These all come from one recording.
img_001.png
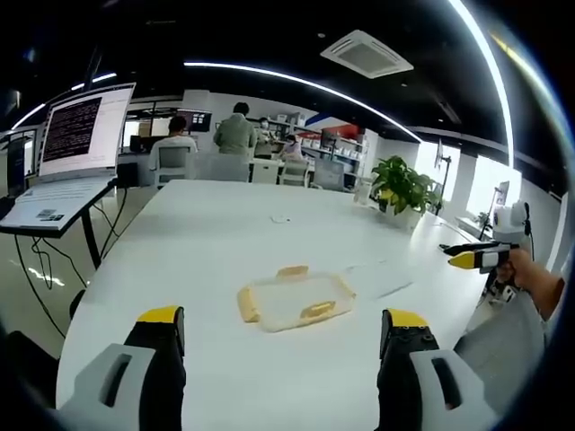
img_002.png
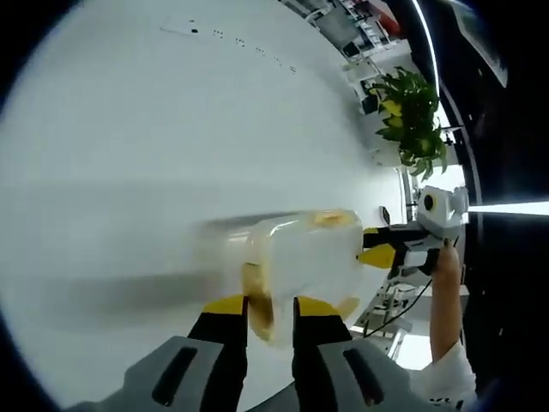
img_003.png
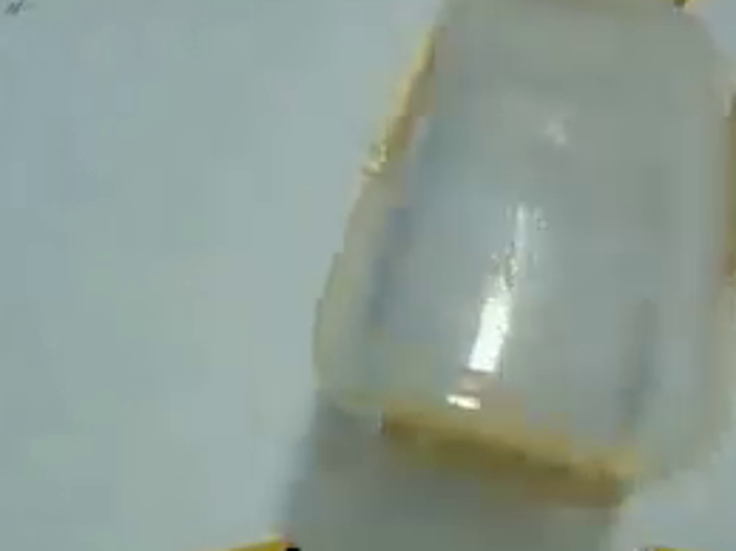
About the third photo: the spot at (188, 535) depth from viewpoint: 19.1 centimeters
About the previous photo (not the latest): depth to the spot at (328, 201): 30.4 centimeters
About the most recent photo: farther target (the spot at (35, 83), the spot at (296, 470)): The spot at (35, 83)
